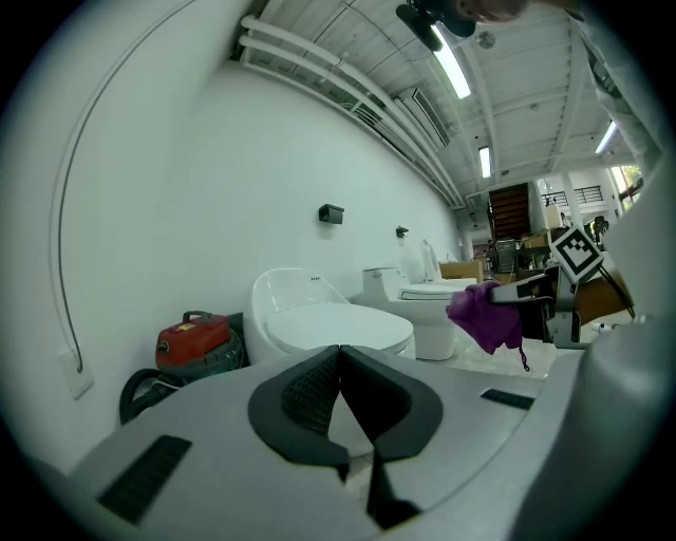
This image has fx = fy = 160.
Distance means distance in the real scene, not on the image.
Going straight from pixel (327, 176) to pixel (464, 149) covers 3.32 metres.
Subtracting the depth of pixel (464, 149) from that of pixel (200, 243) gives -1.61 metres.
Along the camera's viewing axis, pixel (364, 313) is 0.49 metres out.
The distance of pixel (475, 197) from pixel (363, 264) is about 5.18 metres.
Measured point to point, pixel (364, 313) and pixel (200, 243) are 0.89 metres apart.
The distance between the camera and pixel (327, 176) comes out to 1.29 metres.
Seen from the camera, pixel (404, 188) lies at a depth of 2.25 metres.
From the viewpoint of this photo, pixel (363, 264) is 1.48 metres away.
